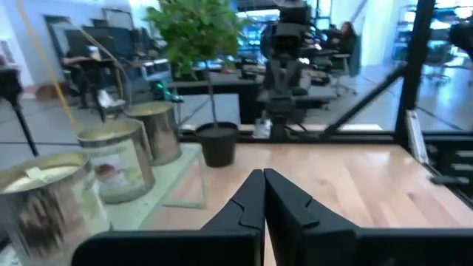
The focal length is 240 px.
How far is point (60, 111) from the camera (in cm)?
396.8
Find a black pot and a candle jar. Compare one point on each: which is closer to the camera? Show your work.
Black pot: pixel (217, 137), depth ≈ 61.2 cm
Candle jar: pixel (53, 213), depth ≈ 19.4 cm
Comparison: 19.4 < 61.2
Answer: candle jar
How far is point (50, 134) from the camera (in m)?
2.987
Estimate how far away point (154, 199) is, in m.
0.312
